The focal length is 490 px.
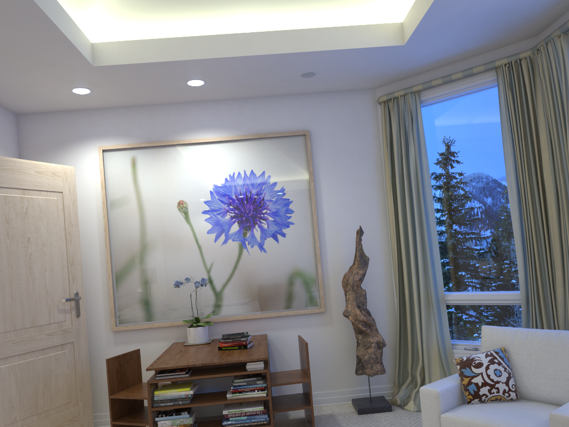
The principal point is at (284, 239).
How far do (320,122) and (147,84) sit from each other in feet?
4.50

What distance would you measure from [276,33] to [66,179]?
188 cm

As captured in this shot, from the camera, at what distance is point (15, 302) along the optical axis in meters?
3.24

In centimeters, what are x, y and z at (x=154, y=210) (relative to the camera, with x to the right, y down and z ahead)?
(-103, -23, 391)

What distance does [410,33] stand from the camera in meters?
3.05

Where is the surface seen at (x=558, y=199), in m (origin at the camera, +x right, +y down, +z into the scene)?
(1.72, -0.25, 3.09)

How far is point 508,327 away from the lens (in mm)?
2752

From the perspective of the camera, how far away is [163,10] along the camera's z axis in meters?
3.10

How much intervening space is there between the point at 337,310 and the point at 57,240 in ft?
7.15

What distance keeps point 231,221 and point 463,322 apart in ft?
6.31

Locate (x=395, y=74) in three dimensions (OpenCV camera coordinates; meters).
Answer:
(0.84, -1.25, 3.73)

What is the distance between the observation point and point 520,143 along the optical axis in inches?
129

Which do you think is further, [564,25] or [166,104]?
[166,104]

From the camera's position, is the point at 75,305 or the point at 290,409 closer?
the point at 290,409

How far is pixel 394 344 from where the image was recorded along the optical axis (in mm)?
3957

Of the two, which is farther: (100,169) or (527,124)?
(100,169)

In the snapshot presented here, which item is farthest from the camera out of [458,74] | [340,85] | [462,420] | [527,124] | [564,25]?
[340,85]

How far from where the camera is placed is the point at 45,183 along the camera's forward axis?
3.52 meters

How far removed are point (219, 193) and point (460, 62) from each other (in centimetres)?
204

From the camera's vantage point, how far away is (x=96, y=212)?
12.8 feet

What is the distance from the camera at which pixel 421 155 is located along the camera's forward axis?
374cm

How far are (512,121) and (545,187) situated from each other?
493mm

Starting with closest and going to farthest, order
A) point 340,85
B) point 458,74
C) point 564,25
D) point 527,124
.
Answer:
point 564,25, point 527,124, point 458,74, point 340,85
